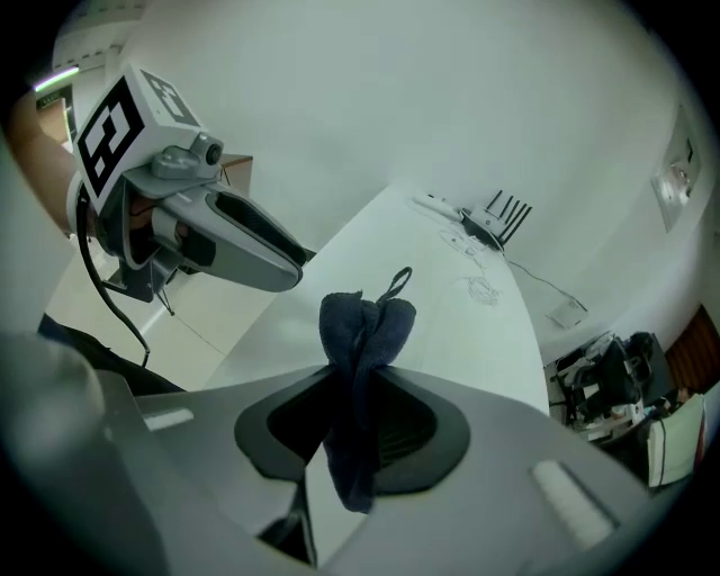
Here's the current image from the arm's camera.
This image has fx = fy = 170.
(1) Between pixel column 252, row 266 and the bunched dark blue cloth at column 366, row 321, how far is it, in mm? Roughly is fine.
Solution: Straight line: 82mm.
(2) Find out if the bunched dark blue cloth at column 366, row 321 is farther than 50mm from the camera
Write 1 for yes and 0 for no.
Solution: 1
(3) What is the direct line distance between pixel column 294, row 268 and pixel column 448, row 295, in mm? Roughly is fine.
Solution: Approximately 338mm.
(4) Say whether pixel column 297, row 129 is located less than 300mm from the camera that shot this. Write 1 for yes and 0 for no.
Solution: 0
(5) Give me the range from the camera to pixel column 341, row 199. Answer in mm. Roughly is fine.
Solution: The camera is 925mm from pixel column 341, row 199.
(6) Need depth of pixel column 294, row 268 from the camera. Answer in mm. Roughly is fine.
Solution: It's about 114mm away.
